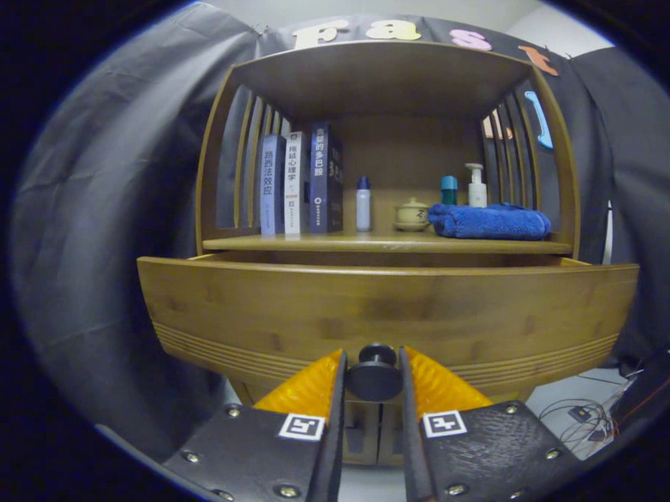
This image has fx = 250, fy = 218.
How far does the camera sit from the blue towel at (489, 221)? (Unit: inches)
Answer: The camera is 10.9 inches from the blue towel at (489, 221).
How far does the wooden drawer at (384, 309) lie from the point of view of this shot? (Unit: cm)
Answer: I'd say 15.3 centimetres.
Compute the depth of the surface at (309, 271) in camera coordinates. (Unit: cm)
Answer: Around 16.1 centimetres.
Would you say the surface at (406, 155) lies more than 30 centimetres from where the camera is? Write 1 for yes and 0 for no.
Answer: 1
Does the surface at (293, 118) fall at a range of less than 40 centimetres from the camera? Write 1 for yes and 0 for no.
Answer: 0
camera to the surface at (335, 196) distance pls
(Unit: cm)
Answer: About 51.4 centimetres.
